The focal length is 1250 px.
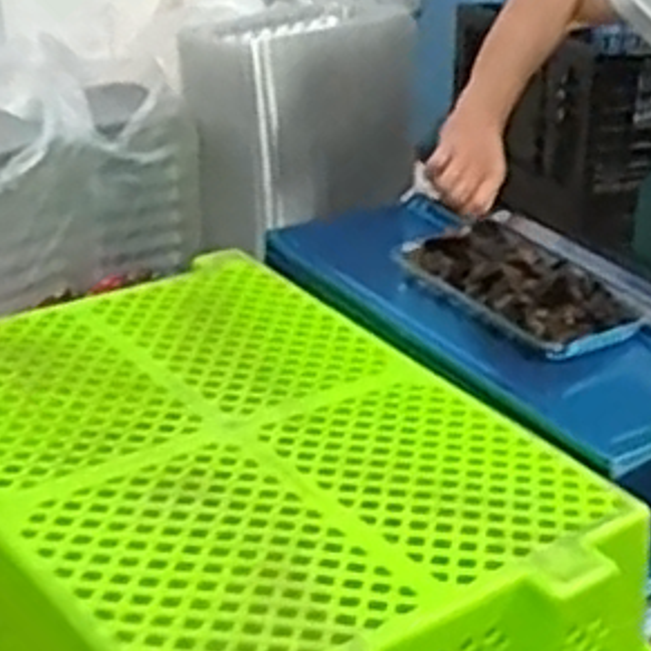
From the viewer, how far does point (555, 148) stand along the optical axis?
1630mm

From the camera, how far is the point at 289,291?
1.103 metres

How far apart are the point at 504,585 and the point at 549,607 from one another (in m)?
0.031

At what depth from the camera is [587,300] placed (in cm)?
103.9

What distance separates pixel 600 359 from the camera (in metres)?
1.011

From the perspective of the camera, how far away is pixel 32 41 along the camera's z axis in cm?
129.3

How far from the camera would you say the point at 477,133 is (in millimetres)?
1254

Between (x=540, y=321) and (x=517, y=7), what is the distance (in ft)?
1.573

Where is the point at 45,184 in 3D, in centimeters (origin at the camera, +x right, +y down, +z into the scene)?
(-25.5, -12.9, 120.0)

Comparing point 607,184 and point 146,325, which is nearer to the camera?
point 146,325

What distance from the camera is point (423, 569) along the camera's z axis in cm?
75.6

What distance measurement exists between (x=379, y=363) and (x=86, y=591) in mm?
341

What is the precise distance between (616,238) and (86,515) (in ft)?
3.058

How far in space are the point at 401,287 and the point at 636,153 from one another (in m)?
0.568

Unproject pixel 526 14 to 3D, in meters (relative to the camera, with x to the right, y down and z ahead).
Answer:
(0.215, -0.330, 1.327)

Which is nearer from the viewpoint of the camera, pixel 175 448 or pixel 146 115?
pixel 175 448

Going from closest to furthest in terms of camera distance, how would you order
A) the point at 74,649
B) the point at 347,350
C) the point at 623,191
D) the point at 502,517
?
1. the point at 74,649
2. the point at 502,517
3. the point at 347,350
4. the point at 623,191

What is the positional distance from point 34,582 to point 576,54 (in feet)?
3.578

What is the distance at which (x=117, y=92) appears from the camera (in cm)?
126.2

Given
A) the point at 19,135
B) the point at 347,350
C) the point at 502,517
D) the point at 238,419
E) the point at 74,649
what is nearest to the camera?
the point at 74,649

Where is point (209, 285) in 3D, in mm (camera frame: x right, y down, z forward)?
(-98, -34, 1094)

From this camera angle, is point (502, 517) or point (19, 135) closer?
point (502, 517)

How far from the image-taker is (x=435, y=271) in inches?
44.16
